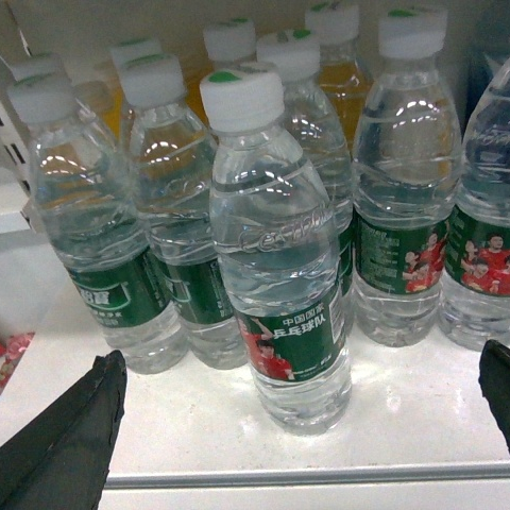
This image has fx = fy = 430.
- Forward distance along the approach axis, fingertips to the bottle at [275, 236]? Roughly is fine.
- Roughly 9 cm.
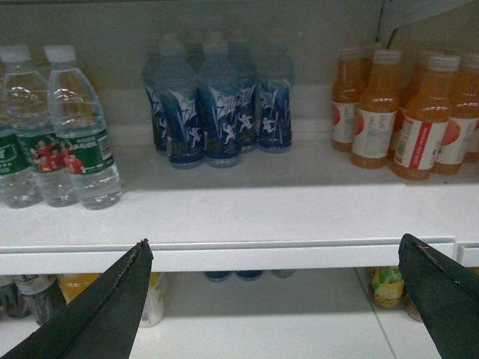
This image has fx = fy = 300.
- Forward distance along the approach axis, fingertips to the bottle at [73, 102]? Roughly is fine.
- Roughly 30 cm.
